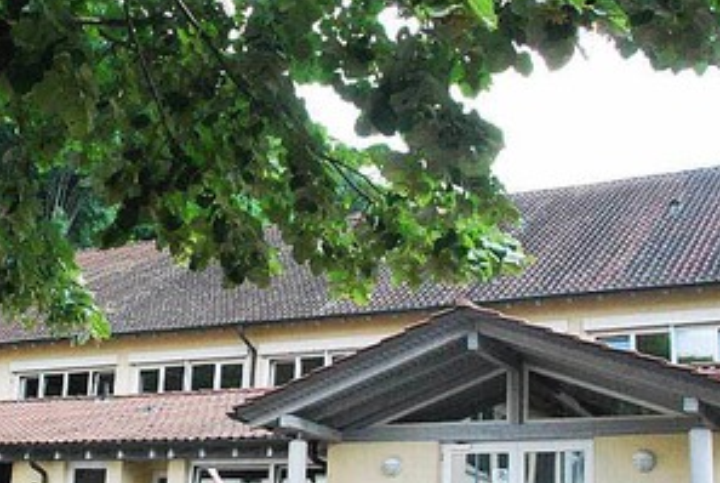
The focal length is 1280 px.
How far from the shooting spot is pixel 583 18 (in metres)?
4.94

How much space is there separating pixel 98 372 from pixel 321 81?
25.3 meters

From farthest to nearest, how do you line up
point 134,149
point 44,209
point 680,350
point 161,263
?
point 161,263 → point 680,350 → point 44,209 → point 134,149

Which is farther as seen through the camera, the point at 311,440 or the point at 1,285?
the point at 311,440

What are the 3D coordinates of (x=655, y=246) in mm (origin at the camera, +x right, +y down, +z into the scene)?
(5846, 112, 26465)

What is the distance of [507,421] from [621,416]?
1556 millimetres

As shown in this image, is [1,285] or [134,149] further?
[1,285]

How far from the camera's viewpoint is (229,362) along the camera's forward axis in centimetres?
2890

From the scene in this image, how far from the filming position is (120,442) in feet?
82.2

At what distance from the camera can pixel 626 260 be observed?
26.0 meters

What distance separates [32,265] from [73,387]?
23.4 meters

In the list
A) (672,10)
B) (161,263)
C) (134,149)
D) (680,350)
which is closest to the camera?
(672,10)

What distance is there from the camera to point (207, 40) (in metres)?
6.08

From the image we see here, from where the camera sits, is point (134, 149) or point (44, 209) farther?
point (44, 209)

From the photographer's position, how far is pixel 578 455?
60.2ft

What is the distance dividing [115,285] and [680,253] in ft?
49.7

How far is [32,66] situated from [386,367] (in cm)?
1395

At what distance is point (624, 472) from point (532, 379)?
75.5 inches

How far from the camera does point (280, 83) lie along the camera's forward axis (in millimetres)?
6249

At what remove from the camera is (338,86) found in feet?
20.3

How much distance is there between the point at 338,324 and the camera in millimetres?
27427

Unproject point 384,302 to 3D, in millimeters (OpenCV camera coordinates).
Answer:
(495, 1287, 27323)

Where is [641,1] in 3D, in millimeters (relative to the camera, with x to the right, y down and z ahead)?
(1120, -964, 5367)
